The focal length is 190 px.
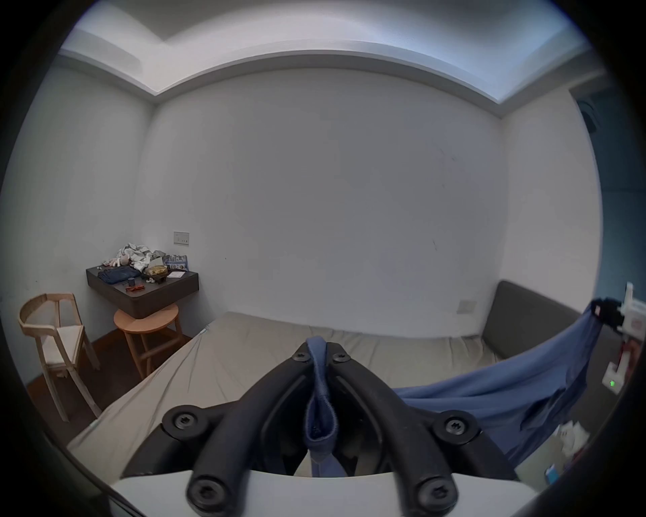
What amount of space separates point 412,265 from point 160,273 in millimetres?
1664

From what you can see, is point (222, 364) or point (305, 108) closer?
point (222, 364)

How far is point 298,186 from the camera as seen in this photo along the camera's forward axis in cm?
109.5

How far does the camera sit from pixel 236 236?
1.175m

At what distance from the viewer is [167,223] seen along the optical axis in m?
1.205

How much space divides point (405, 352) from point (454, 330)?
0.504 m

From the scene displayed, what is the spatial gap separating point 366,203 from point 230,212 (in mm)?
874

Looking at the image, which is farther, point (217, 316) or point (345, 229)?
point (217, 316)

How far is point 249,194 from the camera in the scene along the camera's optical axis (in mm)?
1123

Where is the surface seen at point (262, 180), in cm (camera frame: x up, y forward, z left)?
(49.7, 110.3, 38.4)

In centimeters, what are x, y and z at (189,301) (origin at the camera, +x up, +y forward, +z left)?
(-34.0, 129.4, 109.3)

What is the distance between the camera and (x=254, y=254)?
46.59 inches

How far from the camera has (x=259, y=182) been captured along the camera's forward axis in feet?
3.629

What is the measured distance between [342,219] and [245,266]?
696mm

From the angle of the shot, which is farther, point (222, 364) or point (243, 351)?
point (243, 351)

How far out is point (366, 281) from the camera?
1.154 meters

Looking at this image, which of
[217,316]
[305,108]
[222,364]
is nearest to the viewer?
[222,364]

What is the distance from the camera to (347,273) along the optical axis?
1155 mm

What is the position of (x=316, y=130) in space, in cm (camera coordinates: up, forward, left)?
(80.7, 102.7, 4.3)

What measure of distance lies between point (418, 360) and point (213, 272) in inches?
57.79

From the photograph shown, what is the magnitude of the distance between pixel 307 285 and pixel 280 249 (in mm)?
283

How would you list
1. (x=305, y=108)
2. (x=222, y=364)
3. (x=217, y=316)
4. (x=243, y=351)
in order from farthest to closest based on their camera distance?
(x=217, y=316), (x=305, y=108), (x=243, y=351), (x=222, y=364)

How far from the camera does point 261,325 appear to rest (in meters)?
1.151
